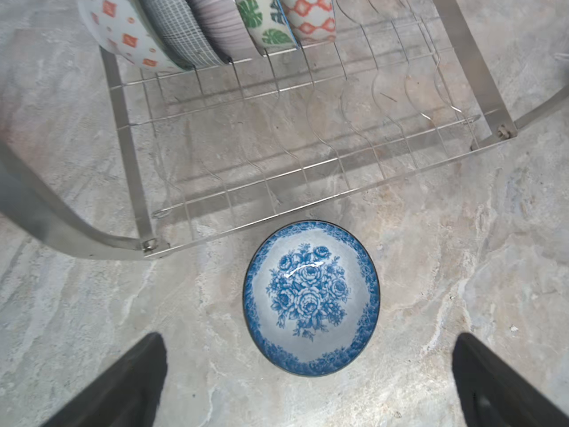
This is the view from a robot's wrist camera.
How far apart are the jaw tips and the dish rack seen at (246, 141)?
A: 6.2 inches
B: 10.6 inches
B
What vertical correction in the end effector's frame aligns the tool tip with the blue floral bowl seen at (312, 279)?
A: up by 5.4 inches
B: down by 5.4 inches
B
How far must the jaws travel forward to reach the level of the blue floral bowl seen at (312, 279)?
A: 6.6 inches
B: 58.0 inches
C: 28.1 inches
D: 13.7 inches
A
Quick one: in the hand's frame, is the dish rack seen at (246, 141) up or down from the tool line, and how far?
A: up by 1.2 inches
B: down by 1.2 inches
B
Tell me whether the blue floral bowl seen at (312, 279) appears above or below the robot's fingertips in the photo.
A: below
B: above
B
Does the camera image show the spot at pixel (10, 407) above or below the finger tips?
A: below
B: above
A
